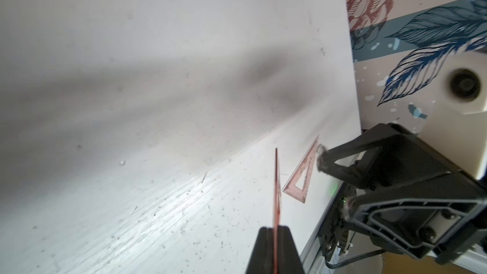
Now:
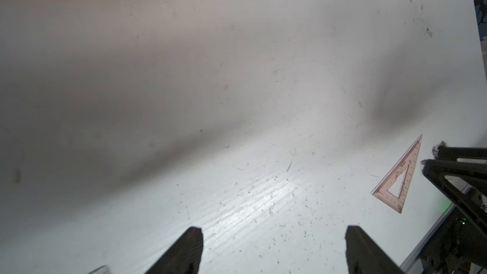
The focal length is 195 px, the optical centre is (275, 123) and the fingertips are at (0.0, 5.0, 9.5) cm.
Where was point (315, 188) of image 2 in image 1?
[232, 195]
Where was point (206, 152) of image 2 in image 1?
[90, 175]
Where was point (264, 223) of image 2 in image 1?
[175, 245]
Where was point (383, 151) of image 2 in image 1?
[292, 151]
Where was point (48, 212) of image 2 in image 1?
out of view
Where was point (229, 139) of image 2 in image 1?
[126, 154]
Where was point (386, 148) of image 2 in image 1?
[293, 148]
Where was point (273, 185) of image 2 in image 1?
[186, 201]
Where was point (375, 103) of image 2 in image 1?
[285, 107]
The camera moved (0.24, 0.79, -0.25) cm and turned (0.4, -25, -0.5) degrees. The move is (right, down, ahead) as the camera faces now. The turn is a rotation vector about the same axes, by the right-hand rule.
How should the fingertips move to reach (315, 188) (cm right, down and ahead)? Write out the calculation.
In image 1: (232, 195)
Lens distortion: small
With the camera's turn undone = (232, 195) rotated by (-0.4, 25, 0.5) degrees = (318, 197)
Disparity in y = 197 - 188 = 9 px, too small to triangulate
Estimated depth: about 21.2 cm
Right of the camera: about 4.3 cm
Down from the camera: about 6.5 cm
Offset = (right, down, depth) - fingertips = (4.3, 6.5, 21.2) - (0.0, 5.0, 9.5) = (4.3, 1.5, 11.7) cm
Between the fingers? no
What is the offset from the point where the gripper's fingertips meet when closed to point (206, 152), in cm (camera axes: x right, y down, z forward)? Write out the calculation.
In image 1: (90, 175)
Lens distortion: small, but non-square pixels can throw off triangulation
Estimated depth: about 16.3 cm
Right of the camera = (x - centre x) * depth / focal length = (206 - 275) * 16.3 / 195 = -5.8 cm
Down from the camera = (y - centre y) * depth / focal length = (152 - 123) * 16.3 / 195 = 2.4 cm
Offset = (right, down, depth) - fingertips = (-5.8, 2.4, 16.3) - (0.0, 5.0, 9.5) = (-5.8, -2.6, 6.8) cm
Between the fingers? no
